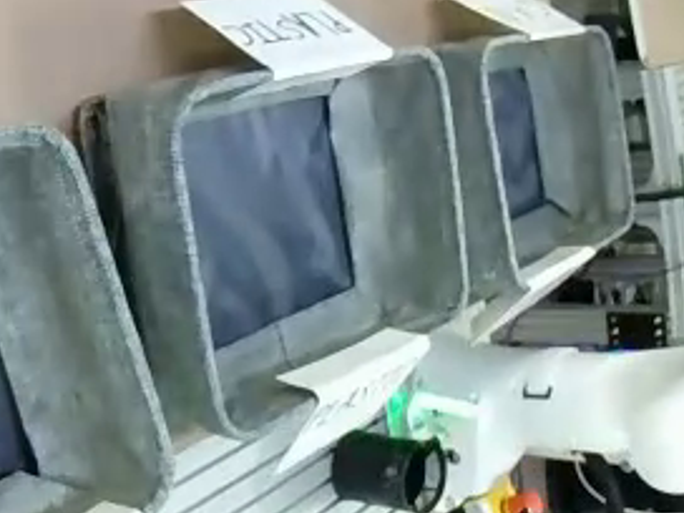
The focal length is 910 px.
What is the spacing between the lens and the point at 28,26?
1.760ft

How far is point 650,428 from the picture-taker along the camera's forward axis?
840 mm

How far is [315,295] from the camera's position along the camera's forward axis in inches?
28.76

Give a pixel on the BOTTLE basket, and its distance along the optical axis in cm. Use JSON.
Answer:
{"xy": [104, 335], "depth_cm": 47.9}

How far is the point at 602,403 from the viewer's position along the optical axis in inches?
37.52

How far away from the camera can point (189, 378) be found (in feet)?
1.801

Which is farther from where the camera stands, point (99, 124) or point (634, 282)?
point (634, 282)

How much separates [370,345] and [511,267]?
0.173m

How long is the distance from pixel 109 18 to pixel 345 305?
0.996ft

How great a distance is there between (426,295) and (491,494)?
18.71 inches

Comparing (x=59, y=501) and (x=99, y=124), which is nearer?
(x=59, y=501)

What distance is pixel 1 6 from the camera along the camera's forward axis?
520 millimetres

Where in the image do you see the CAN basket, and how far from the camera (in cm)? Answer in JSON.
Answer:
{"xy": [602, 132], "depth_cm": 99.2}

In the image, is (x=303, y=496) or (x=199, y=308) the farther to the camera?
(x=303, y=496)

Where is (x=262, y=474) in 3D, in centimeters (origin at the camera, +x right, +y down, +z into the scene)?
(-7.6, 21.7, 89.5)

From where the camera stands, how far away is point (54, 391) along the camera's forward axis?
0.518 meters

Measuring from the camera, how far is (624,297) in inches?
85.19

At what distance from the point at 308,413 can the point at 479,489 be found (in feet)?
1.758

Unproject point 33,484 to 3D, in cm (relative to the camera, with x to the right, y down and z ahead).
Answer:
(-18.2, 13.6, 51.0)
